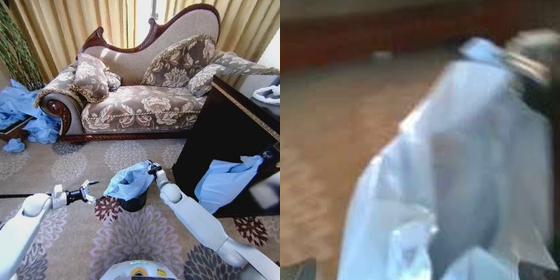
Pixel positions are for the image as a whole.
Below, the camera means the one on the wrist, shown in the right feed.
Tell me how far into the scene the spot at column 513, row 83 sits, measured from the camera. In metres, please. I'd estimate 0.458 metres.
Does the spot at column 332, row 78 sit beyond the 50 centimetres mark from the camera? Yes.
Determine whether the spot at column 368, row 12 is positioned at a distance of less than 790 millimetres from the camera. No.
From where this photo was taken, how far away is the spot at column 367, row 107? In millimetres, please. I'd say 1089 millimetres.
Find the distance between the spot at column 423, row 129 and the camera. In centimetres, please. The depth is 39.9 centimetres.
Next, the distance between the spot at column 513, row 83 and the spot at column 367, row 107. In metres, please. approx 0.672 metres
